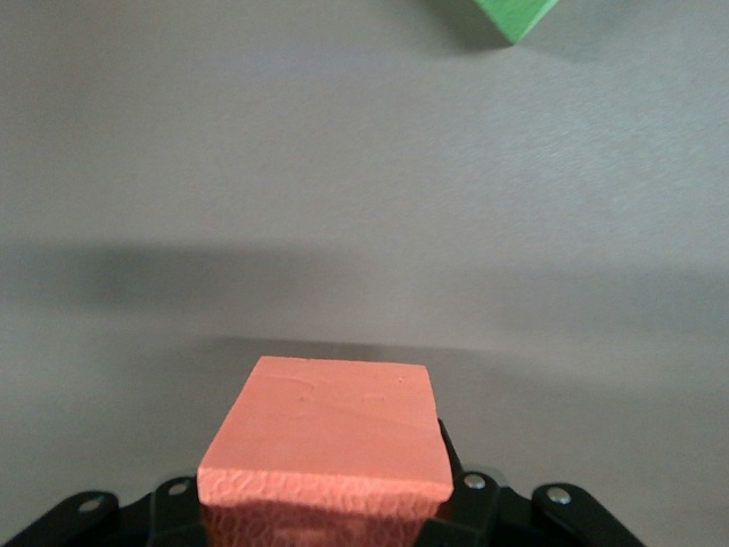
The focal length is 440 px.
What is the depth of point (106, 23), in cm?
19.6
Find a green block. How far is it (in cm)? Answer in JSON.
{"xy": [515, 17], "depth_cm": 17.3}
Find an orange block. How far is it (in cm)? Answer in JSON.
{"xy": [325, 456], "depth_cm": 10.6}
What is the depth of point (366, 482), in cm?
10.0
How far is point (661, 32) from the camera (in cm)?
18.6
